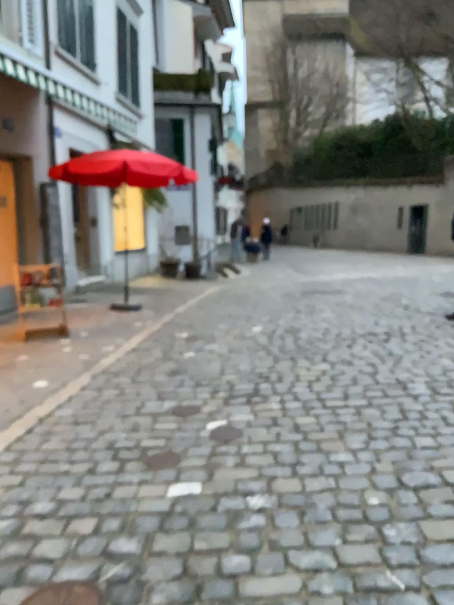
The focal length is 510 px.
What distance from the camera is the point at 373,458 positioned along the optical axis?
2611 mm

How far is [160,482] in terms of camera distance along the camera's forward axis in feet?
8.18

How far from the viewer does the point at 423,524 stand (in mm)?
2033

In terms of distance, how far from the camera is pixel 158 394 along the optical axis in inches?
147

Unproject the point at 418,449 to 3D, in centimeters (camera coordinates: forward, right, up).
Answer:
(268, 101, -80)

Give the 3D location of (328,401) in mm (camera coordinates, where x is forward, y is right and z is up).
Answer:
(3441, 690, -712)

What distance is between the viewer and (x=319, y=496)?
2283 millimetres

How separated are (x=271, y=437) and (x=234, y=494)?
0.65m

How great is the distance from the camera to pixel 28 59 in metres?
4.65

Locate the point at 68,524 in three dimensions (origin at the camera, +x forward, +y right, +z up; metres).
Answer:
(2.17, -0.67, -0.97)

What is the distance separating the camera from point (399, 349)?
180 inches

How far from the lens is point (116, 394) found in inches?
148

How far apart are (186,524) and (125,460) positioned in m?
0.71

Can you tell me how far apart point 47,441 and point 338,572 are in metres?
1.88

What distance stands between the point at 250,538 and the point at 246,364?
2.43 meters

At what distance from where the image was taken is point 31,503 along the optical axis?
235 centimetres

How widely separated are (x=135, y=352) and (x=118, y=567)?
9.91 feet
